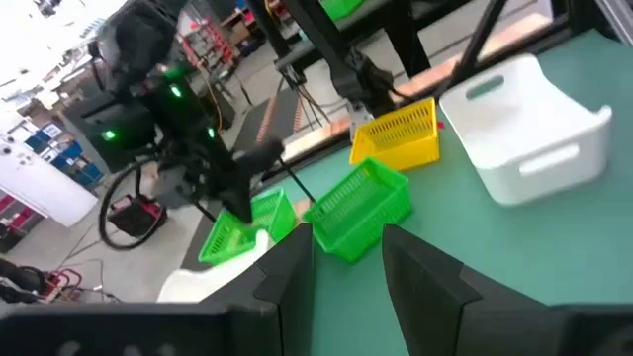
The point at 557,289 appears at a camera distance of 312 mm.
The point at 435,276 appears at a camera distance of 68 mm.
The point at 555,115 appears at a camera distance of 426 mm.
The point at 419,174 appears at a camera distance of 529 mm.
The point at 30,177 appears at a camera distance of 4040 mm.
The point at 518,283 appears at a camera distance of 336 mm.
